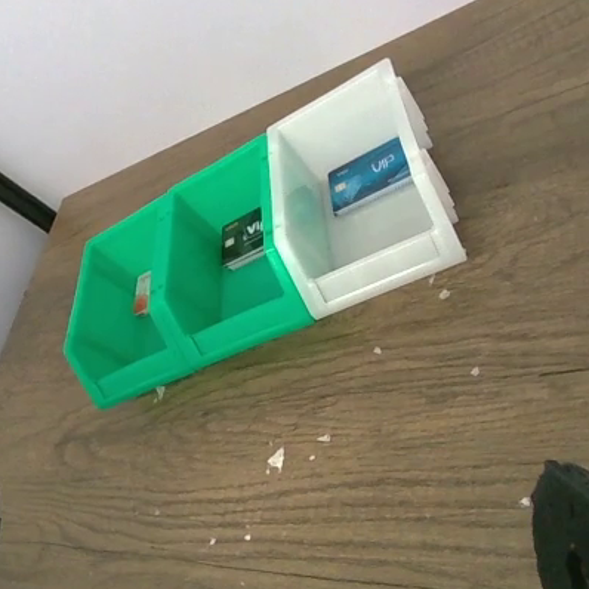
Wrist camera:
[request] A person stands in front of the camera, facing it. Which of their hands, left or right, is farther from the white bin located at 435,239?
[reply] Right.
[request] If something struck the white bin located at 435,239 on its right as seen in the photo, would the white bin located at 435,239 move toward the middle or the edge of the frame?
[reply] The middle.
